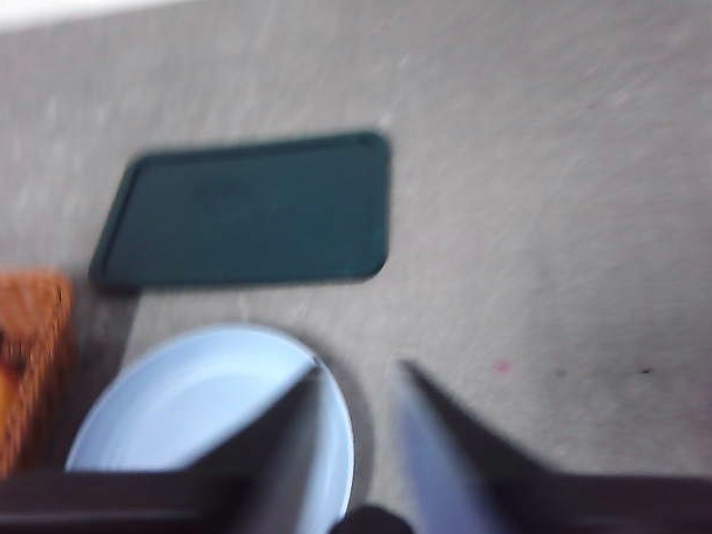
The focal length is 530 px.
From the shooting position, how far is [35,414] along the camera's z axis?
0.368 meters

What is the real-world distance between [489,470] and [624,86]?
496 mm

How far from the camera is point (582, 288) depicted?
38.7cm

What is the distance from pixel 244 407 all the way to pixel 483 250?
0.219m

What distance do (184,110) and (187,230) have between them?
16.7 cm

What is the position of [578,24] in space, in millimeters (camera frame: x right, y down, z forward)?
(224, -244, 531)

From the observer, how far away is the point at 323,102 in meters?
0.536

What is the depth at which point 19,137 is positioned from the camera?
23.71 inches

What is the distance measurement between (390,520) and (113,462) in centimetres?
31.9

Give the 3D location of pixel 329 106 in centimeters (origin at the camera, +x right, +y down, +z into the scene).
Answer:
(-2.7, -16.1, 53.2)

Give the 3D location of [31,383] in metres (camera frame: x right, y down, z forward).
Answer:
(-0.220, 0.079, 0.363)

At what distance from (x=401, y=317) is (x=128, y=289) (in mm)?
237

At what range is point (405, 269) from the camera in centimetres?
42.2

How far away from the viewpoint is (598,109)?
1.540ft

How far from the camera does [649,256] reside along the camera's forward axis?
390 millimetres

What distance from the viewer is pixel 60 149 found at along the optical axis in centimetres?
57.9

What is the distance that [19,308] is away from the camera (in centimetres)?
42.8

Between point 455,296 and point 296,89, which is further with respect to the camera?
point 296,89

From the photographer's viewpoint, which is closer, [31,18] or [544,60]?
[544,60]

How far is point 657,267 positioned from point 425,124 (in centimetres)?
23.3

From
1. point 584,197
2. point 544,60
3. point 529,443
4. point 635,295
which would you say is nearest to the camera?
point 529,443

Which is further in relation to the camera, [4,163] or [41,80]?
[41,80]

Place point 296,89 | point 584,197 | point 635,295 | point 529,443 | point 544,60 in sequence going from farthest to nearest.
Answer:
1. point 296,89
2. point 544,60
3. point 584,197
4. point 635,295
5. point 529,443
